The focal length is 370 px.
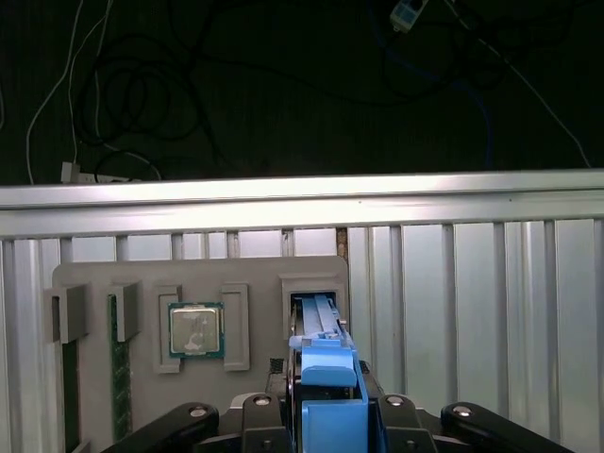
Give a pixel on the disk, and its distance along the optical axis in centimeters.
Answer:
(320, 323), 18.2 centimeters

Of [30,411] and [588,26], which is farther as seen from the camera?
[588,26]

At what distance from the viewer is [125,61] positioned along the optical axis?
108.6cm

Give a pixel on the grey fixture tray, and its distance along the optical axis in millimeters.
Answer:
(94, 279), 259 millimeters

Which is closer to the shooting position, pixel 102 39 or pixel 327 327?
pixel 327 327

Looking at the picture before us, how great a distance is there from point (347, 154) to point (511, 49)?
596 mm

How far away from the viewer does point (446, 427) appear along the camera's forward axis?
0.10 m

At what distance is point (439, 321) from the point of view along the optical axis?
28.1cm

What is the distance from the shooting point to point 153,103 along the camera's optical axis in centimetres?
109.1

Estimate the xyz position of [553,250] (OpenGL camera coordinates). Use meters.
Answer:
(0.194, -0.015, -0.284)

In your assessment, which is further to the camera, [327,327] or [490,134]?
[490,134]

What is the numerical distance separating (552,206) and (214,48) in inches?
41.72

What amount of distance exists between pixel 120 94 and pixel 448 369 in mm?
1151

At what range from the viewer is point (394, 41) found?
1109mm

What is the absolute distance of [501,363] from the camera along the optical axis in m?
0.28

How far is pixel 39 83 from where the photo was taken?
108.2cm

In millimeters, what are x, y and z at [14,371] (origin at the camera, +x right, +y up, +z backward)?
(-206, -100, -265)

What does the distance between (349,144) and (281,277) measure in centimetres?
91.3

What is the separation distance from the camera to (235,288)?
0.26 m
